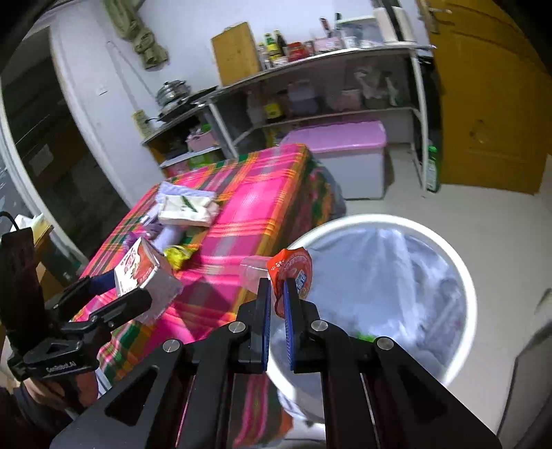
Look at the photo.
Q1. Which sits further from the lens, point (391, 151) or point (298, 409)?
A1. Looks like point (391, 151).

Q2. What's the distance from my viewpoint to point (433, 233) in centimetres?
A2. About 20 centimeters from the camera.

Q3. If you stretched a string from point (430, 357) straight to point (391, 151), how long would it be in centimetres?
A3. Roughly 143 centimeters in a straight line.

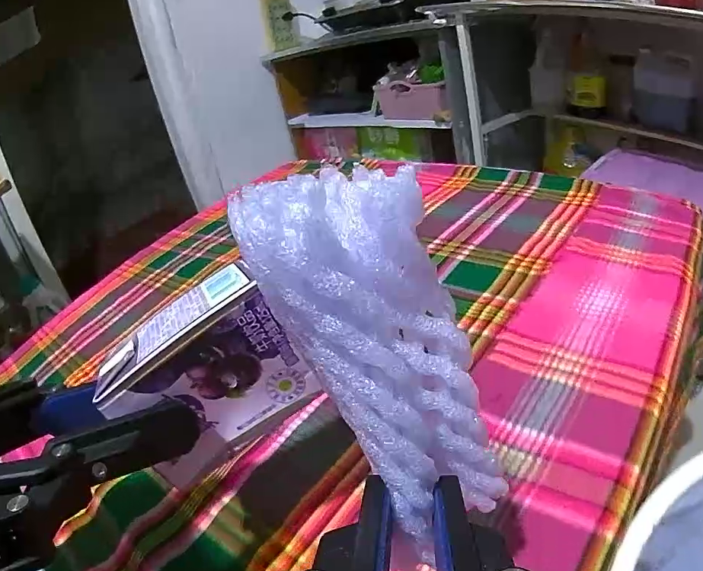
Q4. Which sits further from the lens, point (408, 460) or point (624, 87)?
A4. Looks like point (624, 87).

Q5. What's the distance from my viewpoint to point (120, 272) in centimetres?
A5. About 54 centimeters from the camera.

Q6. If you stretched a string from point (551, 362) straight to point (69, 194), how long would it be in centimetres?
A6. Roughly 328 centimeters in a straight line.

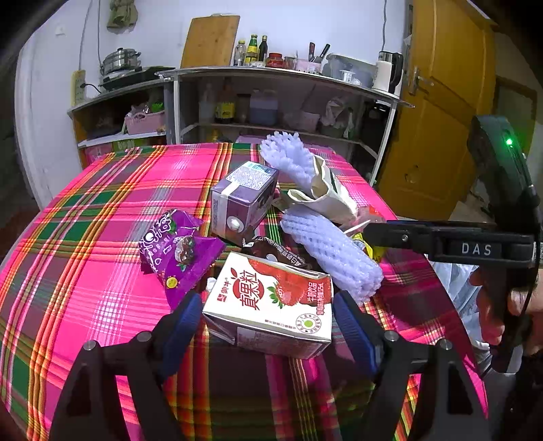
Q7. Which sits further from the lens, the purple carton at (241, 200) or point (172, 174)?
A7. Looks like point (172, 174).

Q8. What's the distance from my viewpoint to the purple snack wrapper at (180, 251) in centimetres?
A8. About 13 centimeters from the camera.

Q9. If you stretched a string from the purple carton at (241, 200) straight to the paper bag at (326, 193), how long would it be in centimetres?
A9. Roughly 7 centimeters in a straight line.

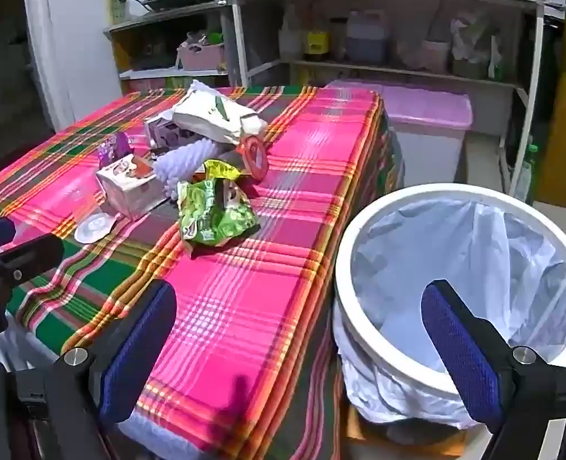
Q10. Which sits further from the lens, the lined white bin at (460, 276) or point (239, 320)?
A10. Looks like the lined white bin at (460, 276).

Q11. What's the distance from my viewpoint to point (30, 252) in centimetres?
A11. About 14 centimeters from the camera.

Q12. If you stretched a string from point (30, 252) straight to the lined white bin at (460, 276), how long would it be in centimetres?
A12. Roughly 41 centimeters in a straight line.

